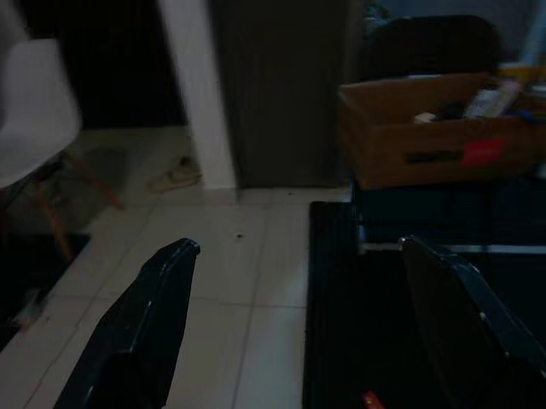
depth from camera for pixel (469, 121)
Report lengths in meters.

It's 0.842 meters away.

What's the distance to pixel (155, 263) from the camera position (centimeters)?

That's 8.8 centimeters.

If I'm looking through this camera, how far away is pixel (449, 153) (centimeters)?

Approximately 88.8 centimeters.

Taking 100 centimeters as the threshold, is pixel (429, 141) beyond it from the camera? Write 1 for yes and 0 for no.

0

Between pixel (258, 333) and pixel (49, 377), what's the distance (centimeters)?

That's roughly 62.9 centimeters.

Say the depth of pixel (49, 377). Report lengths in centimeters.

About 102.8 centimeters.

